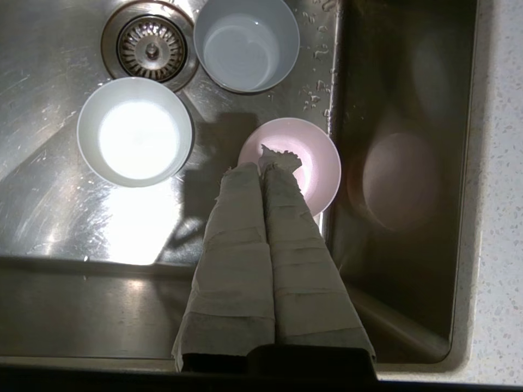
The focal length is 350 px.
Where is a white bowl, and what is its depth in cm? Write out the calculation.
Pixel: (134, 124)
Edges: (77, 132), (192, 132)
Apparent span = 192 − 77 = 115 px
Actual span ≈ 12.7 cm
Depth = focal length × actual span ÷ apparent span = 350 × 12.7 ÷ 115 = 38.7 cm
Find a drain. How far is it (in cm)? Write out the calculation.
Pixel: (147, 33)
Edges: (102, 32), (193, 51)
Apparent span = √((193 − 102)² + (51 − 32)²) = 93 px
Actual span ≈ 11.1 cm
Depth = focal length × actual span ÷ apparent span = 350 × 11.1 ÷ 93 = 41.8 cm
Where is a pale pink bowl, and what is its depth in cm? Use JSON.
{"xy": [290, 134], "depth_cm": 43.5}
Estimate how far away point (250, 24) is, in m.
0.45
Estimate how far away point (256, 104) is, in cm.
45.6
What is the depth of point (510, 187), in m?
0.24
